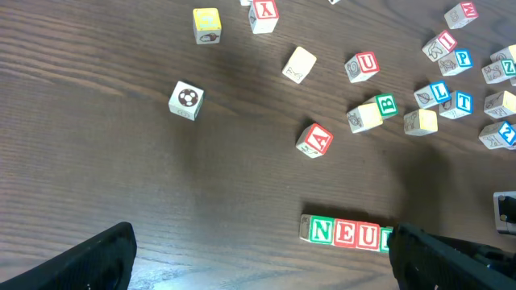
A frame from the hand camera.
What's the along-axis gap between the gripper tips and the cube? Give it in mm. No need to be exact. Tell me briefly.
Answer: Around 217 mm to go.
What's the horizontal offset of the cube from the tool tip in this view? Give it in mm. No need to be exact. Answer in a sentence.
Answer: It comes to 65 mm to the right.
